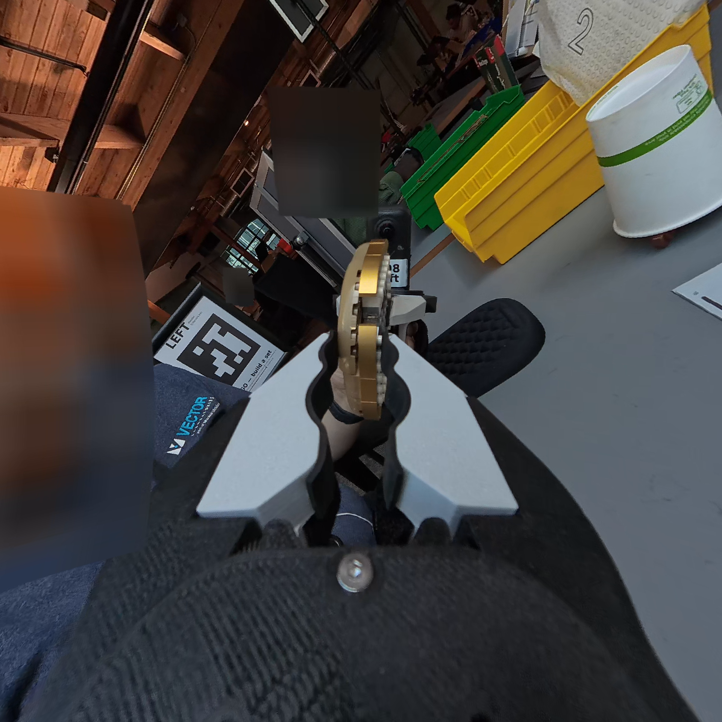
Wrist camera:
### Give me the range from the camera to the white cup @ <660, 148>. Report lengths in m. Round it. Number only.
0.23

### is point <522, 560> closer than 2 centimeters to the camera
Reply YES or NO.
NO

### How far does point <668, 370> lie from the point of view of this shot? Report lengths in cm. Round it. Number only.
22

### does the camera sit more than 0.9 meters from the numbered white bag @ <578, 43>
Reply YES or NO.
NO

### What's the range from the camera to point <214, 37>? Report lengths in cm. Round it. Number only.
364

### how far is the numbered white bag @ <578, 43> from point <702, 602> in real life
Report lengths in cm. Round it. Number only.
59

